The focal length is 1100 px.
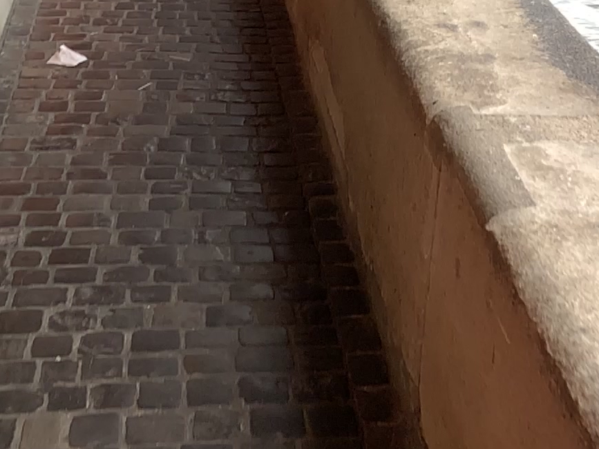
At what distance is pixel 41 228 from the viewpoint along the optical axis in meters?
2.75

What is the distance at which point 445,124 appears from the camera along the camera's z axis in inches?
74.5

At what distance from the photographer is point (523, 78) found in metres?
2.05

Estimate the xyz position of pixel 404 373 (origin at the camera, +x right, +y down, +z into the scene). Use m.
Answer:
(0.21, 0.29, 2.19)

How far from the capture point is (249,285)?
2.56 metres

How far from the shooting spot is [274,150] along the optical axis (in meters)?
3.22

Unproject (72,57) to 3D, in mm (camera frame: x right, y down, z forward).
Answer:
(-779, -574, 3787)

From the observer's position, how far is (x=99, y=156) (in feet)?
10.3

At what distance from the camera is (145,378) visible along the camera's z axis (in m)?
2.23

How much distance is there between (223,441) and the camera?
2075 millimetres

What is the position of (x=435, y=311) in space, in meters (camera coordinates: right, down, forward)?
(0.24, 0.15, 1.94)

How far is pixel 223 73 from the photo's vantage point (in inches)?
147
